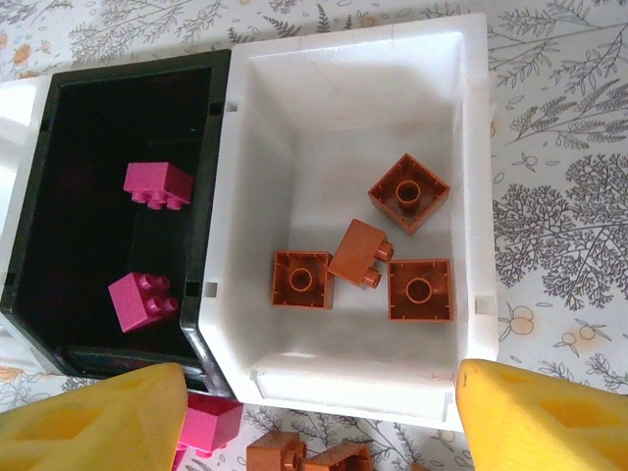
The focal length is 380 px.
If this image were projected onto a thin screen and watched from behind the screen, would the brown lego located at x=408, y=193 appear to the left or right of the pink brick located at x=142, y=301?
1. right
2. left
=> 2
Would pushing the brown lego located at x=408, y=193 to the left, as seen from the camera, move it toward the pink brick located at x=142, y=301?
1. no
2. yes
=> 2
